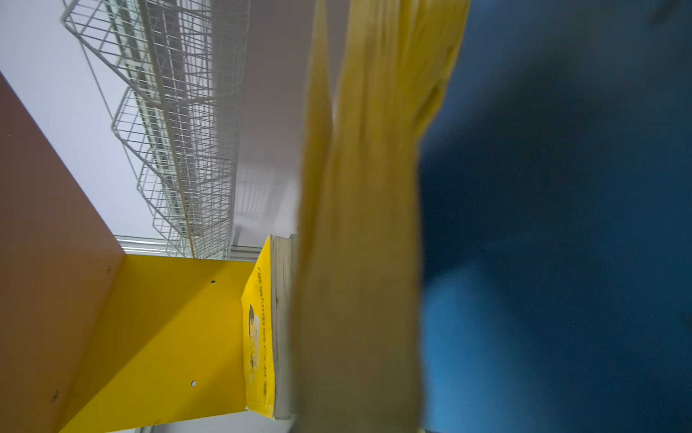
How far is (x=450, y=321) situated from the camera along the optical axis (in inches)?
4.43

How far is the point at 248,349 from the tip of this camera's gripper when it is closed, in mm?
315

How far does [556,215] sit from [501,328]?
4.3 cm

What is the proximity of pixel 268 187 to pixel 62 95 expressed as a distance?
0.317m

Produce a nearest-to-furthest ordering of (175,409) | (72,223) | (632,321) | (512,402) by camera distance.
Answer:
(632,321) → (512,402) → (72,223) → (175,409)

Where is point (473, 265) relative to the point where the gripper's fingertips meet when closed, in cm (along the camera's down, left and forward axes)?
(-2.9, -5.4, 1.0)

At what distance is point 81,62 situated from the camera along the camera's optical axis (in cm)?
30.6

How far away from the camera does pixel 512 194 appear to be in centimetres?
9.4

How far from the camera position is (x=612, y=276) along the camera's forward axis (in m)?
0.066

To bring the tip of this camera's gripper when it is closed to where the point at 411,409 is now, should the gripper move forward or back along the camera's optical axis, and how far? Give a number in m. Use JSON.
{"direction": "back", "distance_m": 0.035}

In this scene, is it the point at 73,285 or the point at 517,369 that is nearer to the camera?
the point at 517,369

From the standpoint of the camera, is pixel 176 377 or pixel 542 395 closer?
pixel 542 395

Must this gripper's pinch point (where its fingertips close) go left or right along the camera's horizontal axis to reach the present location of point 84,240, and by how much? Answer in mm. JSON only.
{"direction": "left", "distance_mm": 292}

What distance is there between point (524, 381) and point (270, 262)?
202 millimetres

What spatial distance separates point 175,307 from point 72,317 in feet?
0.349

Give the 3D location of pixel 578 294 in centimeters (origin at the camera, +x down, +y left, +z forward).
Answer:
(2.3, -6.9, 7.2)

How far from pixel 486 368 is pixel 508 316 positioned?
2.1 centimetres

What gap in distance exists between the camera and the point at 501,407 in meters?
0.087

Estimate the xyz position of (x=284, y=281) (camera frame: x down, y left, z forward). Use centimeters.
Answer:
(6.1, 5.9, 22.7)

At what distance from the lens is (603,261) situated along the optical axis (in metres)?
0.068

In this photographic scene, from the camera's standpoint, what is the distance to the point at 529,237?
0.086 meters

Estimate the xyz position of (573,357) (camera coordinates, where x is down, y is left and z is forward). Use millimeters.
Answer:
(41, -67, 72)

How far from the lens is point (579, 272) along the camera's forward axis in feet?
0.238

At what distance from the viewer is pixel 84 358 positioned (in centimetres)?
29.4

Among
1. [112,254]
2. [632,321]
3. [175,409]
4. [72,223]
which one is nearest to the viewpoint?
[632,321]

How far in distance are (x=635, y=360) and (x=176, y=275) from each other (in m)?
0.469

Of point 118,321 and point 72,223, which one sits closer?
point 72,223
